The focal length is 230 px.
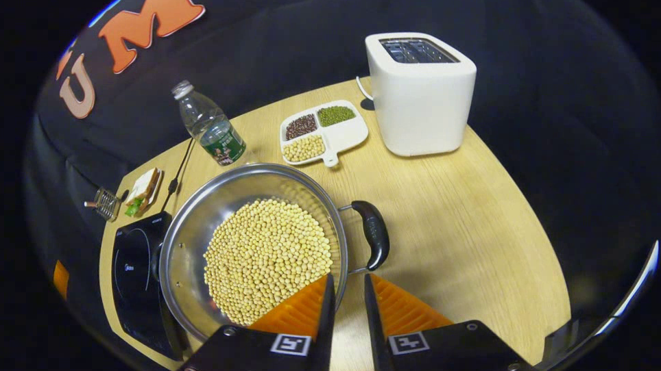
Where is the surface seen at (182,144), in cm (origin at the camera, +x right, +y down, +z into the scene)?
(-45.8, -13.8, 55.2)

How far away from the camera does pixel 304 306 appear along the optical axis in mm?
100

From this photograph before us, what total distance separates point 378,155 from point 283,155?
157 mm

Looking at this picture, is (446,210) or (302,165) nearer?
(446,210)

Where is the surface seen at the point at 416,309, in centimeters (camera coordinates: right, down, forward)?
(4.2, 7.1, 8.8)

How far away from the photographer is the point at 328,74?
0.538 metres

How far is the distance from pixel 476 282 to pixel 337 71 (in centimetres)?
61.6

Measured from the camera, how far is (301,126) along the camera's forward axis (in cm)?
41.5

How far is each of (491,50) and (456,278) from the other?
26.81 inches

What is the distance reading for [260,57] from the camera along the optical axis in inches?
17.85

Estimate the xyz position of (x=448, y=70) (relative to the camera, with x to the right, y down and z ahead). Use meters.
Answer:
(0.128, -0.144, 0.185)

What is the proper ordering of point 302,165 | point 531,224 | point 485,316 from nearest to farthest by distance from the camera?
point 485,316 → point 531,224 → point 302,165

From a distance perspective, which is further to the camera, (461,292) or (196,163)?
(196,163)

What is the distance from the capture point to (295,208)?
0.903ft

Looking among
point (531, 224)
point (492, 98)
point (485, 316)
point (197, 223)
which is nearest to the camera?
point (485, 316)

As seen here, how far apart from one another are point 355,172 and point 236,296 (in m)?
0.255

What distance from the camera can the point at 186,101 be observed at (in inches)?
9.48

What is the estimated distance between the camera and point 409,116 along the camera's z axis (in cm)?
24.7

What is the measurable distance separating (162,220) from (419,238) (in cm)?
40.8

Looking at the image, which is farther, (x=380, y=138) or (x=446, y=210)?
(x=380, y=138)

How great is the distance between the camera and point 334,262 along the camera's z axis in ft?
0.711

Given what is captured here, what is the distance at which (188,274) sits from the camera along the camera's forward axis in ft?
0.788

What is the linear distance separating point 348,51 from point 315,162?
15.42 inches
